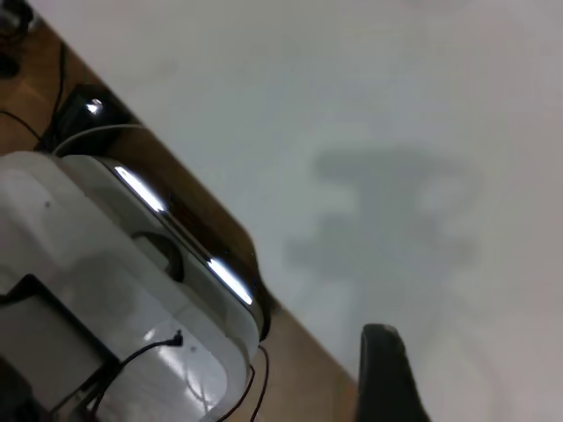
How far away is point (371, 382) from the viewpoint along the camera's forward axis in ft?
0.332

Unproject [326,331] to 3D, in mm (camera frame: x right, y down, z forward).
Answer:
(46, 108, 497)

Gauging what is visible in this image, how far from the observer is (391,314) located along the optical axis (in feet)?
1.606

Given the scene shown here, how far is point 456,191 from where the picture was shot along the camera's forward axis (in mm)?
471

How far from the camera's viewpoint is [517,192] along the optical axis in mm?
466

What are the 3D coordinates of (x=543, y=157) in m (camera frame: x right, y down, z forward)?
(0.227, -0.049, 0.460)

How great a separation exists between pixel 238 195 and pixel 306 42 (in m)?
0.147

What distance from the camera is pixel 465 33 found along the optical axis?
453mm

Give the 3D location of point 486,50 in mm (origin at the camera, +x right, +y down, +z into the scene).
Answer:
(176, -139, 453)

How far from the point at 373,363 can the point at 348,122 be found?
384 mm

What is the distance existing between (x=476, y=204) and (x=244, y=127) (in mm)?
215

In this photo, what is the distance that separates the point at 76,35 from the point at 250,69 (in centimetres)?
16.2

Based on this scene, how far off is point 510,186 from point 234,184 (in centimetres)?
24.2

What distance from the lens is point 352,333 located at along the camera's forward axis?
49.5cm

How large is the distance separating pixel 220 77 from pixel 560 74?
0.288 m

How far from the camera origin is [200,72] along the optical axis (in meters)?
0.480

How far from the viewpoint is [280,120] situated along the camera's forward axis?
478 mm

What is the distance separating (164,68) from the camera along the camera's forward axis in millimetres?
483
